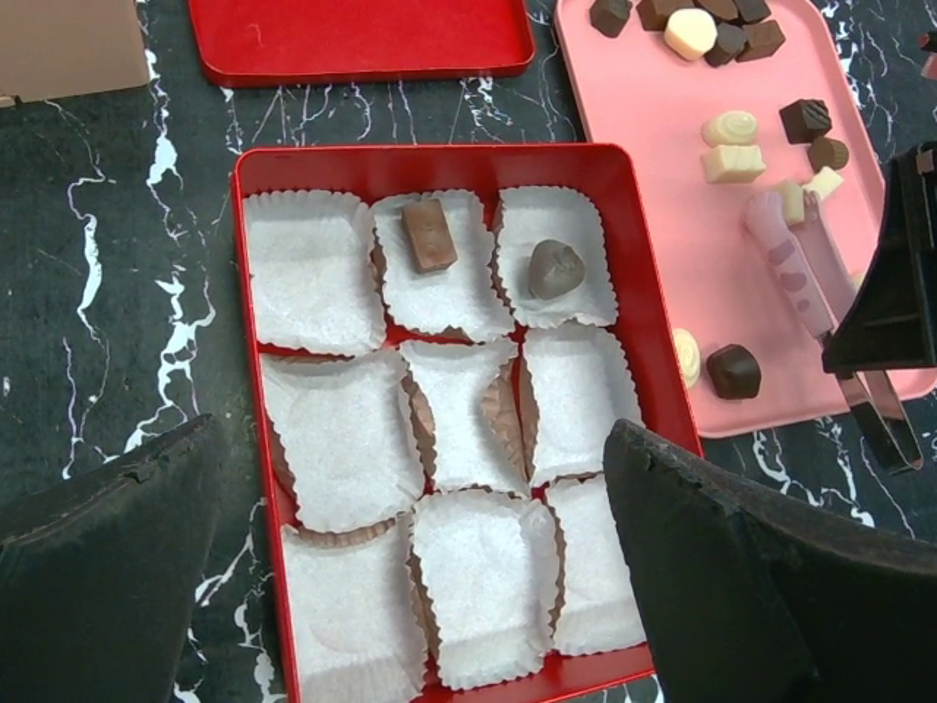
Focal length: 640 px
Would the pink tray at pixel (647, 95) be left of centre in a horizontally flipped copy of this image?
yes

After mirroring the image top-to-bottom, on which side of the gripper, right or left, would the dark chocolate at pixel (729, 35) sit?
right

